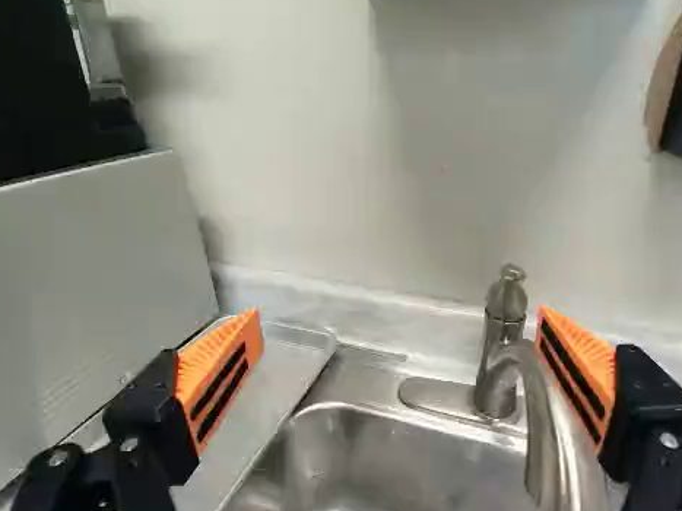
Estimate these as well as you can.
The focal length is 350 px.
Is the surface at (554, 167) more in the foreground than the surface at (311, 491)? yes
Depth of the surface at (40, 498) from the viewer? Roughly 4.1 inches.
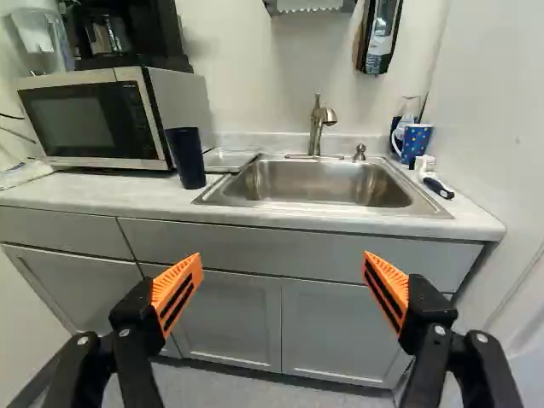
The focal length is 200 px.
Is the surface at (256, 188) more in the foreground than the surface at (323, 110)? no
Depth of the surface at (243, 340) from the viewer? Roughly 29.7 inches.
